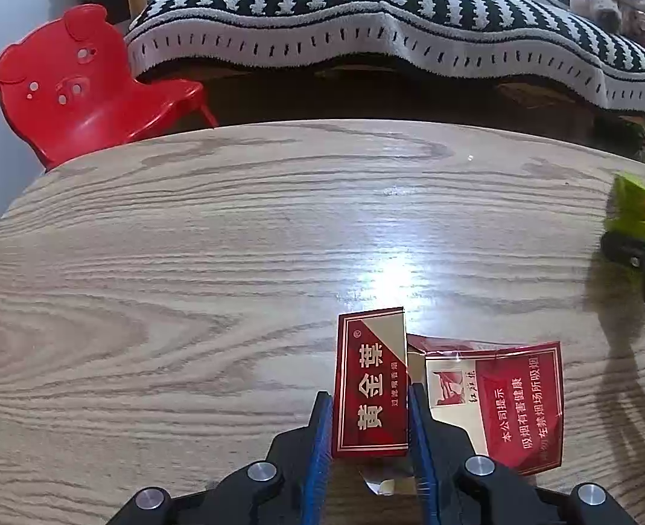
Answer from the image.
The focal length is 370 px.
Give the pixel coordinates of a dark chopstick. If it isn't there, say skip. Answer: skip
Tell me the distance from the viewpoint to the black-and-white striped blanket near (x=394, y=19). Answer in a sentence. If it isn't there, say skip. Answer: I'd estimate 26.1 inches.
